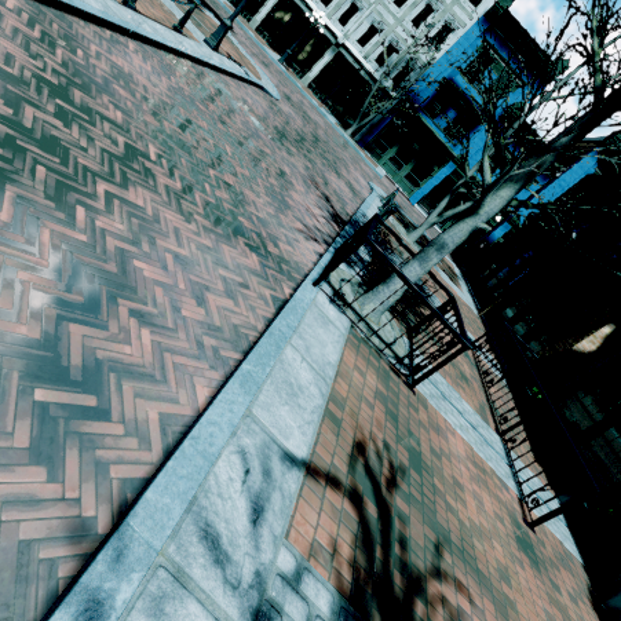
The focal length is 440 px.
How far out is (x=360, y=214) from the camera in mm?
12094

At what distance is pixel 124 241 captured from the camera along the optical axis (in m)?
3.85

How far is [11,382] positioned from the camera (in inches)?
94.7

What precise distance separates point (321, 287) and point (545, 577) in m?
4.51

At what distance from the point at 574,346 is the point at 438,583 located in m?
9.06

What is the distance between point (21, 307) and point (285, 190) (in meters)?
6.56

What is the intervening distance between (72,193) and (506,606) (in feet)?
18.4

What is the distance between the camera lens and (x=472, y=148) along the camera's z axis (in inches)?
1041

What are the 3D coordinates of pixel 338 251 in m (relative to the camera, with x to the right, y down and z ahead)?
(0.47, -1.04, 7.45)

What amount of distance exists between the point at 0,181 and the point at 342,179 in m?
12.5

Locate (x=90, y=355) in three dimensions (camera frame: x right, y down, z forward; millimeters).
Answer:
(-1417, 278, 2875)

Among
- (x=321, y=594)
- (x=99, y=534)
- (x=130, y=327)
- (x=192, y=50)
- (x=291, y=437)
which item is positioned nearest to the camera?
(x=99, y=534)

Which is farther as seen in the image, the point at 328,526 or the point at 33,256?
the point at 328,526

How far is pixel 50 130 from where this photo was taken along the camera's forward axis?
4035 mm

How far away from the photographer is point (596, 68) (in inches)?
223

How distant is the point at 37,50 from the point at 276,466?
17.3 feet

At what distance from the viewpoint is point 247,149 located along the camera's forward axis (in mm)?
8542

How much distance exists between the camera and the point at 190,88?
8345 mm

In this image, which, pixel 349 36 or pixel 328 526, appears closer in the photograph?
pixel 328 526

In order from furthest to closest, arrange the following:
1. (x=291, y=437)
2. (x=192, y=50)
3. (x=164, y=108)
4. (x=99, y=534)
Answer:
(x=192, y=50), (x=164, y=108), (x=291, y=437), (x=99, y=534)

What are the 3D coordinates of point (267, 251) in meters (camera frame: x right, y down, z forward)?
(-0.59, -0.85, 6.07)

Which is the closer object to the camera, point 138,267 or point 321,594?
point 321,594

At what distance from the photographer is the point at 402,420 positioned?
5.53 m
